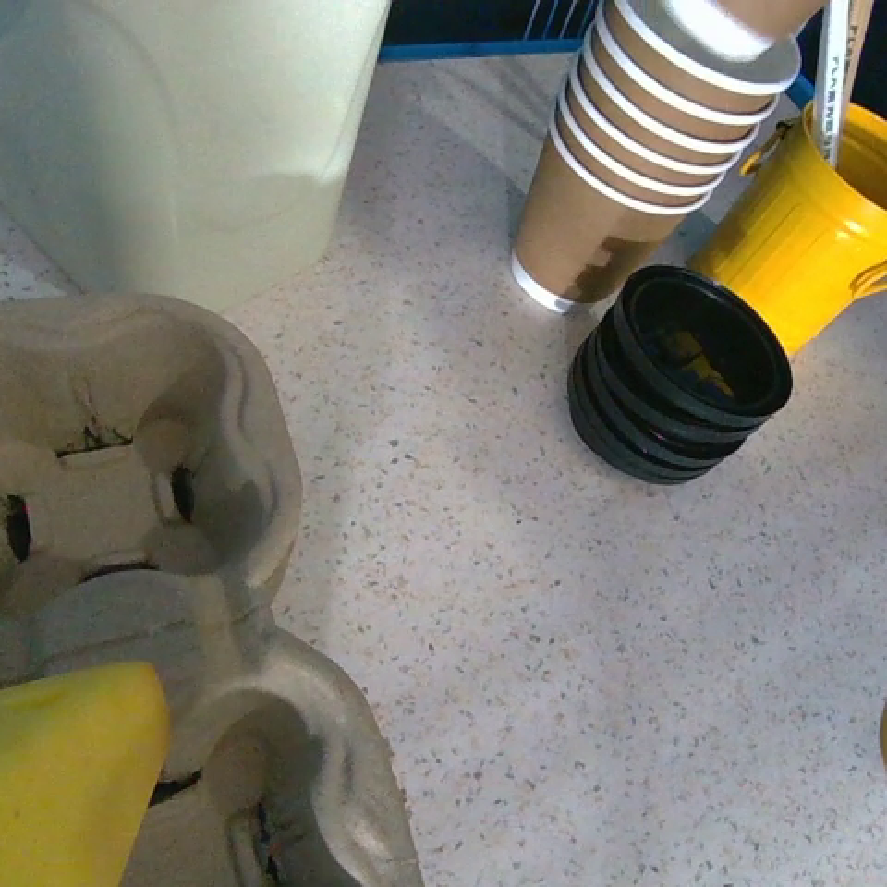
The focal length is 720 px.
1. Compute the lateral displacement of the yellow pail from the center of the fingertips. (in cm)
Right by 15.2 cm.
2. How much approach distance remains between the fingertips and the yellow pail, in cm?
Around 31.6 cm.
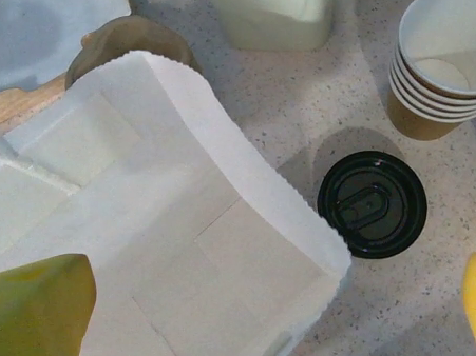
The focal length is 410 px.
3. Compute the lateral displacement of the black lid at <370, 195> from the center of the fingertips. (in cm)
Right by 8.5 cm.
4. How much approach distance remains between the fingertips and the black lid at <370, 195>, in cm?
Around 22.8 cm.
